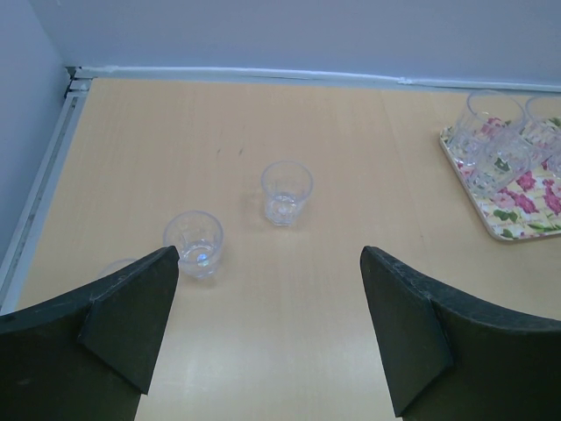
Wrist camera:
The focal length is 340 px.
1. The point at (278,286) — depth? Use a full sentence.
The depth at the point at (278,286) is 42.1 centimetres.
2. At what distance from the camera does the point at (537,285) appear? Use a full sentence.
Along the camera's viewing axis, the point at (537,285) is 45.3 centimetres out.
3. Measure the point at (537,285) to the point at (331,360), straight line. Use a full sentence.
The segment joining the point at (537,285) and the point at (331,360) has a length of 30.2 centimetres.
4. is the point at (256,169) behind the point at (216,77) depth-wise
no
